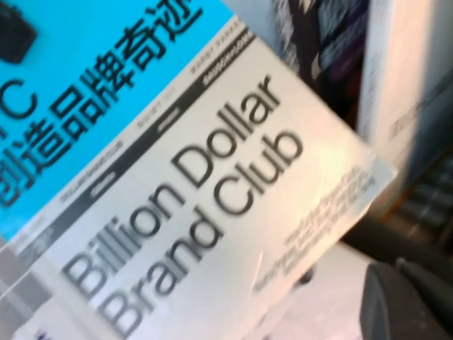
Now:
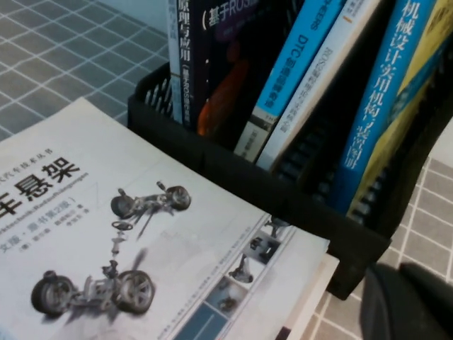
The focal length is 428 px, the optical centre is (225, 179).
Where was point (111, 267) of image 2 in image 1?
out of view
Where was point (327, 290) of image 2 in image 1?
out of view
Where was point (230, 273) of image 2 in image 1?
out of view
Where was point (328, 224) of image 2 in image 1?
out of view
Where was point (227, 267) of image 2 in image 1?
out of view
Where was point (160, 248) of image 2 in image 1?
[290, 329]
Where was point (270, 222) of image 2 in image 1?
hidden
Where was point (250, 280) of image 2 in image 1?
out of view
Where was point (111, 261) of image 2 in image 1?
out of view
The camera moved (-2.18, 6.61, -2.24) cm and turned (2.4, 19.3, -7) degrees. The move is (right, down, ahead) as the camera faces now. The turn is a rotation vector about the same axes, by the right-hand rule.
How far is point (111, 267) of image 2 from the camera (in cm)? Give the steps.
In image 1: out of view, so can't triangulate
Depth ≈ 30.1 cm
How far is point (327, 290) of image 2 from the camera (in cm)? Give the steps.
In image 1: out of view, so can't triangulate
Depth ≈ 39.2 cm
